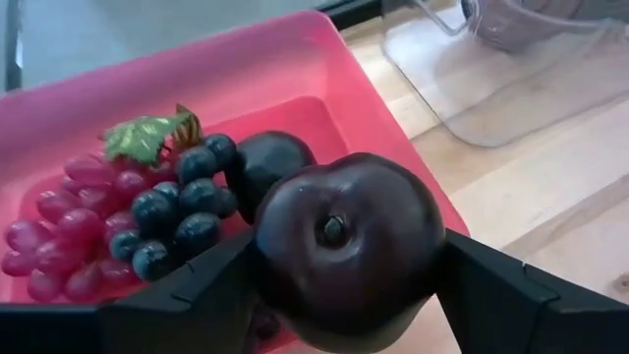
The camera is separated from the dark plum near (346,249) by 81 mm.
Of point (600,170) and the pink tray near (373,108), the more remote from the camera is point (600,170).
The distance between the camera and point (245,240) comes out to 90 mm.
The depth at point (261,44) is 217 mm.
The camera sees point (607,299) at a depth of 61 mm.
From where the picture was taken, point (77,247) is about 162 mm away.
